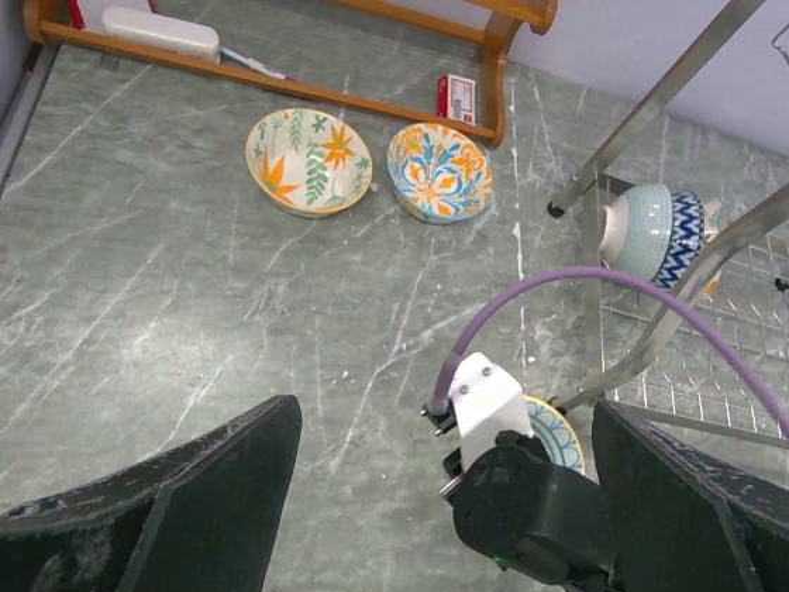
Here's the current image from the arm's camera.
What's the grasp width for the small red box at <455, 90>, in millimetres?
47 mm.
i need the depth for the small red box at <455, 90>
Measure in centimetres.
67.5 cm.
